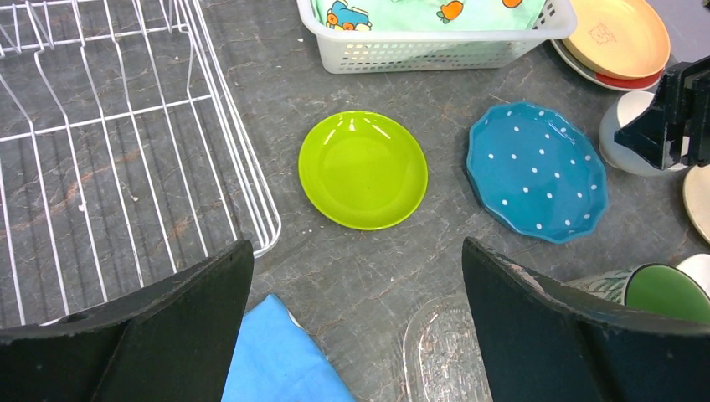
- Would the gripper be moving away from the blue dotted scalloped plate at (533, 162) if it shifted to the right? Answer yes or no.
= No.
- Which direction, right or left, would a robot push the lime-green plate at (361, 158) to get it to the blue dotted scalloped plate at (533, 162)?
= right
